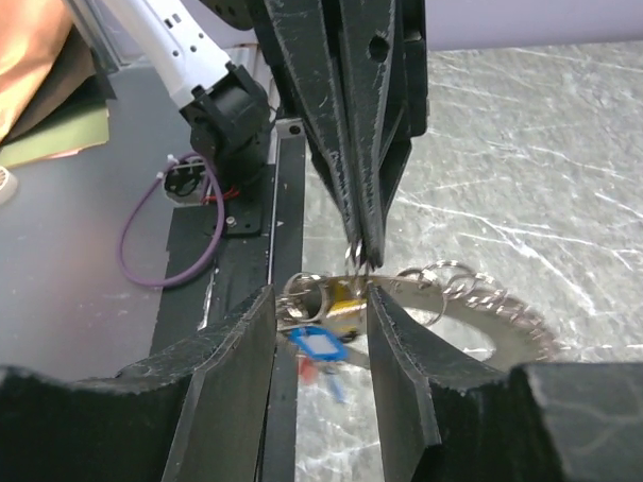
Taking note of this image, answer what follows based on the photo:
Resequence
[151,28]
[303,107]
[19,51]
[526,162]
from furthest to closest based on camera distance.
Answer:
[19,51]
[526,162]
[151,28]
[303,107]

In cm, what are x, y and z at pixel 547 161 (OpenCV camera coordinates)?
(29.9, -10.5, 54.0)

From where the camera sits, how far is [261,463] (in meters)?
0.38

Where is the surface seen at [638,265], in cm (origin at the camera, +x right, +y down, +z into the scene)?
(35.3, 2.8, 45.1)

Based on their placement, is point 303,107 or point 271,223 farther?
point 271,223

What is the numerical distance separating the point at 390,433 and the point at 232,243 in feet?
1.44

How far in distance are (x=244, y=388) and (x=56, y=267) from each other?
1.663 feet

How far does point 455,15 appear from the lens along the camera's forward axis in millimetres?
669

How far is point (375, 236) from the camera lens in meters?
0.16

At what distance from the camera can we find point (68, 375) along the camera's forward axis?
17.12 inches

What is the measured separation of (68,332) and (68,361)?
0.03 metres

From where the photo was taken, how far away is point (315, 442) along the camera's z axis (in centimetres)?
38.4

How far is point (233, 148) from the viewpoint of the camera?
0.46 m

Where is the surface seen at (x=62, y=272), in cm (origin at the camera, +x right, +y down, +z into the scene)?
(-31.0, 3.7, 50.4)

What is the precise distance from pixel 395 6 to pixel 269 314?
12.0 cm

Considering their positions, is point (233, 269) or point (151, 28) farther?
point (233, 269)

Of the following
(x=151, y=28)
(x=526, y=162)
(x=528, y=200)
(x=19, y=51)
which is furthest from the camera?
(x=19, y=51)

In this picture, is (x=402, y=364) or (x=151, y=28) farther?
(x=151, y=28)

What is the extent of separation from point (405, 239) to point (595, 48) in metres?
0.50

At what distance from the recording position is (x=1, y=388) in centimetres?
3.4

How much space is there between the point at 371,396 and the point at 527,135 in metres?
0.42

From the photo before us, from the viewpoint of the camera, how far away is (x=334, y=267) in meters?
0.48

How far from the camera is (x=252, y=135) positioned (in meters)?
0.48
